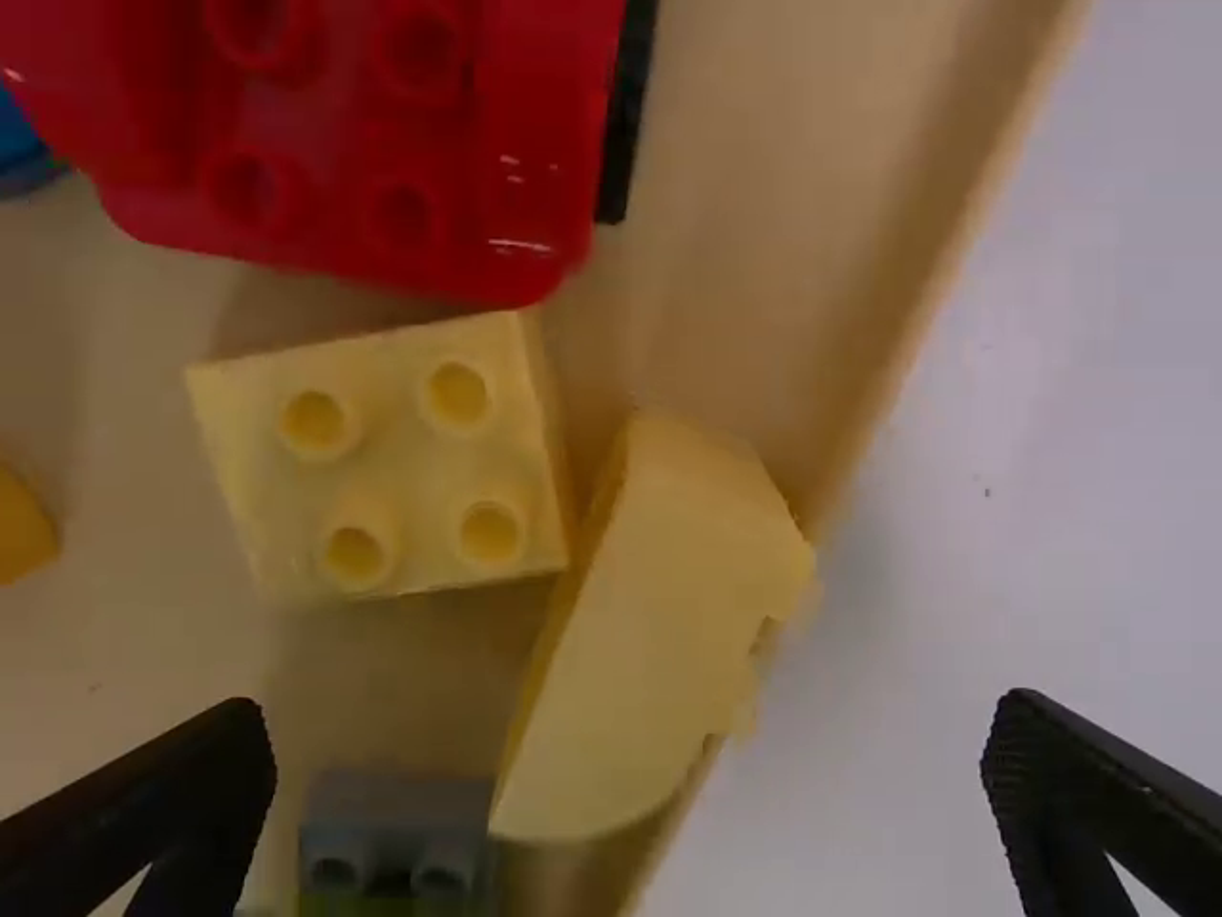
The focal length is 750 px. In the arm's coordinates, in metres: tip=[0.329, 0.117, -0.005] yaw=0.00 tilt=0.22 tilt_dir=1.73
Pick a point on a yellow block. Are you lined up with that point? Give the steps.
Yellow block: at (27, 533)
Going straight down, the gripper lands at: (631, 736)
Gap right in the image ~ -0.089 m
Gap up in the image ~ 0.021 m
Image right, in the arm's axes = (cos(yaw), sin(yaw)) = (cos(0.00), sin(0.00)) = (1.000, 0.000)
Image up, in the arm's axes = (-sin(yaw), cos(yaw)) = (0.000, 1.000)
Move = gap right * image right + gap up * image up = -0.089 * (1.000, 0.000) + 0.021 * (0.000, 1.000) = (-0.089, 0.021) m
Target = tip + move = (0.329, 0.117) + (-0.089, 0.021) = (0.240, 0.138) m
Distance to move = sqrt((-0.089)**2 + 0.021**2) = 0.091 m
Lined up (within 0.02 m)? 0.091 >= 0.02, so no
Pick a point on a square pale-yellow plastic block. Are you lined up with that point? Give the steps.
Square pale-yellow plastic block: at (388, 463)
Going straight down, the gripper lands at: (631, 736)
Gap right in the image ~ -0.028 m
Gap up in the image ~ 0.035 m
Image right, in the arm's axes = (cos(yaw), sin(yaw)) = (cos(0.00), sin(0.00)) = (1.000, 0.000)
Image up, in the arm's axes = (-sin(yaw), cos(yaw)) = (0.000, 1.000)
Move = gap right * image right + gap up * image up = -0.028 * (1.000, 0.000) + 0.035 * (0.000, 1.000) = (-0.028, 0.035) m
Target = tip + move = (0.329, 0.117) + (-0.028, 0.035) = (0.301, 0.152) m
Distance to move = sqrt((-0.028)**2 + 0.035**2) = 0.045 m
Lined up (within 0.02 m)? 0.045 >= 0.02, so no
